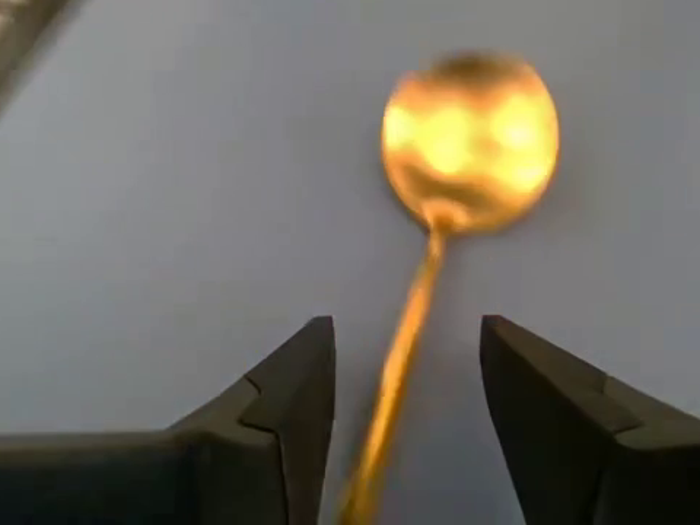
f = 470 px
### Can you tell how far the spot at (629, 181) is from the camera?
5.5 in, roughly.

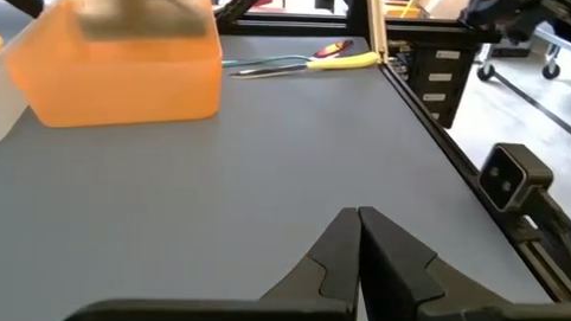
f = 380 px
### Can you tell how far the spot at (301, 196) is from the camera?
12.9 in, roughly.

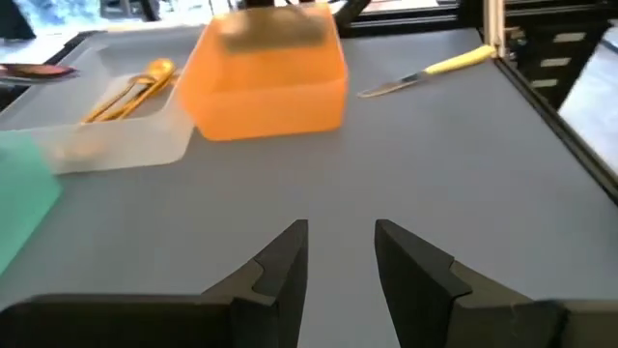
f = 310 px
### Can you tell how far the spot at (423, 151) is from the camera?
13.3 in, roughly.

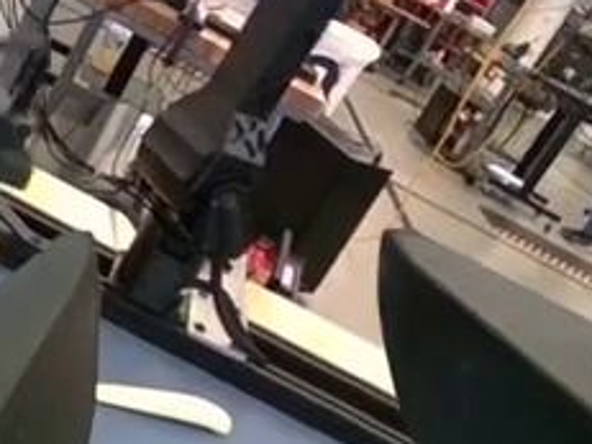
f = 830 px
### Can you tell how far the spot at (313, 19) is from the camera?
21.4 in, roughly.

